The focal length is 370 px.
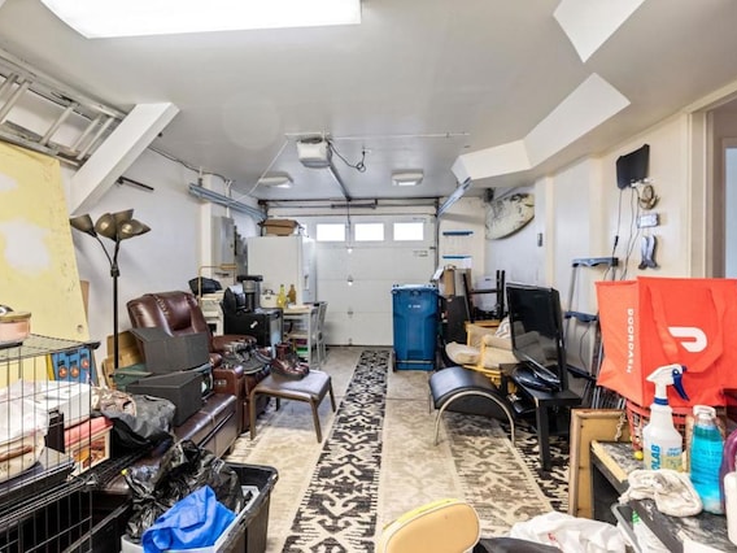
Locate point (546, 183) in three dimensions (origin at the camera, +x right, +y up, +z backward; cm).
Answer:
(185, 97, -392)

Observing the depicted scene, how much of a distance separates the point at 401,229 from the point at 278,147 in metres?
3.27

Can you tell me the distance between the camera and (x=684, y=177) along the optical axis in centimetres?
227

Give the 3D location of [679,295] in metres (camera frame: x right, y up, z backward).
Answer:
(1.11, -0.07, -1.37)

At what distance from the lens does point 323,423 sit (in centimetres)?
314

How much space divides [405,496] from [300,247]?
11.8ft

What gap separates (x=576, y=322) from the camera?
3.40 meters

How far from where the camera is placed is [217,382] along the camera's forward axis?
2765 millimetres

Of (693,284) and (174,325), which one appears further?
(174,325)

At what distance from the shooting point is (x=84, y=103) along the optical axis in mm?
2301

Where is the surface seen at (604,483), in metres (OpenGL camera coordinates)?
(0.97, -0.86, -1.58)

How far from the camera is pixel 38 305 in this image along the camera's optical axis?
1959 mm

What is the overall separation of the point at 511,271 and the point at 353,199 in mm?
2845

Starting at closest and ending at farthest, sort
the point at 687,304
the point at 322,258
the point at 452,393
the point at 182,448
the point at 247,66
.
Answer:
the point at 687,304
the point at 182,448
the point at 247,66
the point at 452,393
the point at 322,258

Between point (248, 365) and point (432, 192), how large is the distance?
4.08 metres

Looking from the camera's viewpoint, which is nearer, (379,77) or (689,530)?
(689,530)

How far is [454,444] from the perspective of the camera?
2.79m

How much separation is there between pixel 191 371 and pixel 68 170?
5.52 feet

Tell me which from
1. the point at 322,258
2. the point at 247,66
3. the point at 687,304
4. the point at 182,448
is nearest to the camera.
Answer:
the point at 687,304

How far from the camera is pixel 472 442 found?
2.85 meters

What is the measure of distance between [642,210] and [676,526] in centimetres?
233

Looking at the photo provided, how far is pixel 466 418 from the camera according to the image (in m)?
3.30

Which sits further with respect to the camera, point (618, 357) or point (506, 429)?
point (506, 429)
